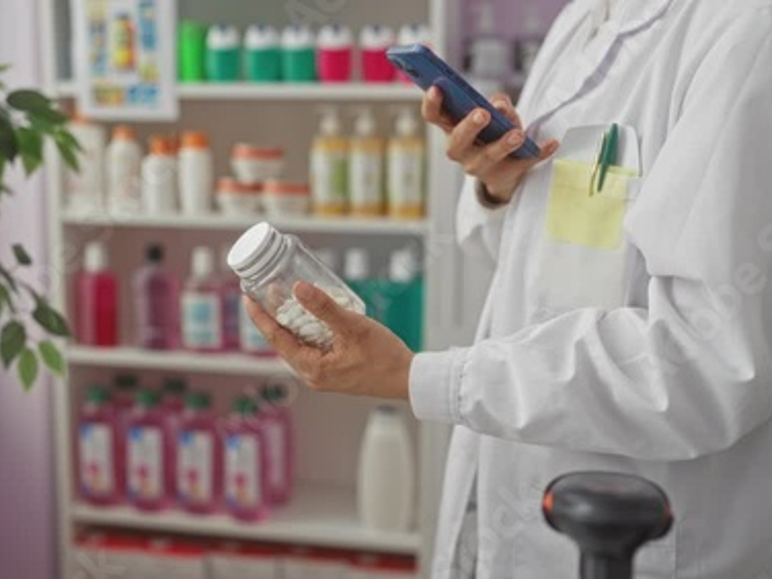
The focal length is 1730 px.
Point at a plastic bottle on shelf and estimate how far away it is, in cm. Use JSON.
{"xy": [387, 473], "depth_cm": 258.1}
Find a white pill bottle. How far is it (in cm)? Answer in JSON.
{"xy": [280, 278], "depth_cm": 152.0}
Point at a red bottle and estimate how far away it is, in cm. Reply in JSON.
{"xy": [97, 300], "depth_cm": 268.4}
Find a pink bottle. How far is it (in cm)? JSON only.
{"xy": [245, 462], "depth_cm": 262.9}
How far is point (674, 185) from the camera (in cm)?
150.3
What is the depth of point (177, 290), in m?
2.71
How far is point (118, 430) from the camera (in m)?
2.73
